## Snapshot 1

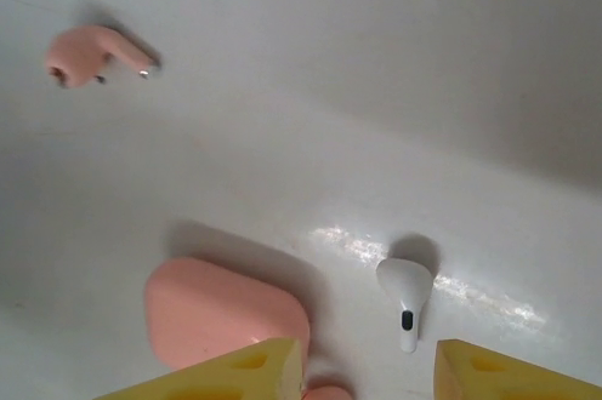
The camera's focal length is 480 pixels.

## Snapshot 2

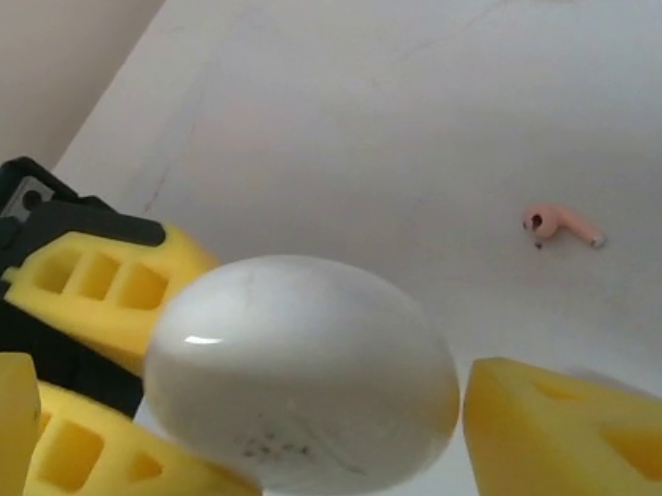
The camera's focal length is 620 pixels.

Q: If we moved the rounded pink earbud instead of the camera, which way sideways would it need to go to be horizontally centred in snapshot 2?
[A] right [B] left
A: [B] left
